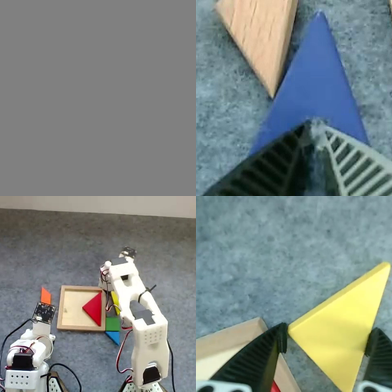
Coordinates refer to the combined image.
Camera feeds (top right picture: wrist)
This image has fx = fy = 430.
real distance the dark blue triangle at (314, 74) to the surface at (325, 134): 1.8 centimeters
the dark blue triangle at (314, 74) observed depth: 12.8 centimeters
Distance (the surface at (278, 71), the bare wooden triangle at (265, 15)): 1.7 centimeters
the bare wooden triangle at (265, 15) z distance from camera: 13.1 centimeters
